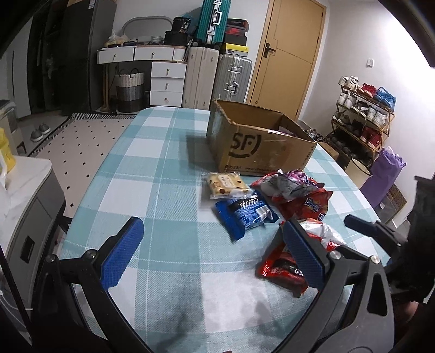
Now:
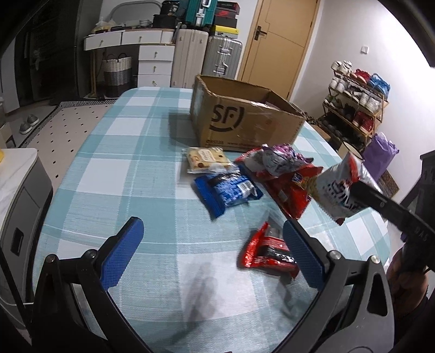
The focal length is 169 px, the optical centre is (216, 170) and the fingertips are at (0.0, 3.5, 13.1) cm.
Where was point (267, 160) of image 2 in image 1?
[282, 185]
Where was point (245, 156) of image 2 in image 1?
[260, 181]
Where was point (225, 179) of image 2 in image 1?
[245, 204]
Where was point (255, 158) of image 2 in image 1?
[271, 183]
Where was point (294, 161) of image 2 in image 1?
[306, 187]
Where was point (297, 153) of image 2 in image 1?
[309, 178]
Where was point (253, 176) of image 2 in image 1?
[268, 199]
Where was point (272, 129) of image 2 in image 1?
[286, 154]
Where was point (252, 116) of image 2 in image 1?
[268, 143]
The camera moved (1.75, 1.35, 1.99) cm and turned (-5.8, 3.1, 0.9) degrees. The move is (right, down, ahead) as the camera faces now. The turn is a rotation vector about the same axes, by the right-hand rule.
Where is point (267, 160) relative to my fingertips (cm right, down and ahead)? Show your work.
In image 1: (282, 185)
Lens distortion: small
Corrected for the turn = (282, 185) rotated by (5.8, -3.1, -0.9) degrees = (272, 167)
Parallax in y = 167 - 160 = 7 px, too small to triangulate
Estimated depth ~ 27.1 cm
Right of the camera ~ 8.6 cm
Down from the camera ~ -1.8 cm
Offset = (right, down, depth) - fingertips = (8.6, -1.8, 27.1) - (0.0, 3.5, 13.1) = (8.6, -5.3, 14.0) cm
If I closed now, would that point be between the fingertips? no
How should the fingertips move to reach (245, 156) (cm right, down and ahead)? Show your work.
In image 1: (260, 181)
Lens distortion: small
Corrected for the turn = (260, 181) rotated by (5.8, -3.1, -0.9) degrees = (250, 163)
Parallax in y = 163 - 156 = 7 px, too small to triangulate
Estimated depth ~ 32.7 cm
Right of the camera = (x - centre x) * depth / focal length = (245 - 216) * 32.7 / 169 = 5.6 cm
Down from the camera = (y - centre y) * depth / focal length = (156 - 170) * 32.7 / 169 = -2.7 cm
Offset = (right, down, depth) - fingertips = (5.6, -2.7, 32.7) - (0.0, 3.5, 13.1) = (5.6, -6.2, 19.6) cm
If I closed now, would that point be between the fingertips? no
